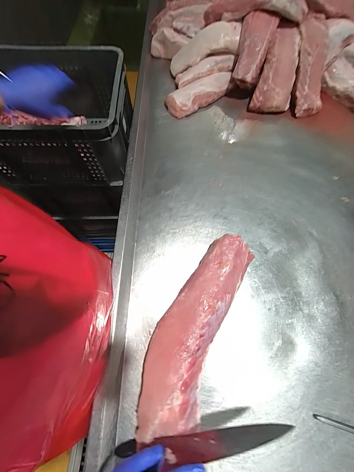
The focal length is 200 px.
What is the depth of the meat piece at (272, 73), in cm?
78.2
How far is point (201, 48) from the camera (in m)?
0.784
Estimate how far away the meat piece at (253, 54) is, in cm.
77.2
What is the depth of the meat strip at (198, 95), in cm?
81.5
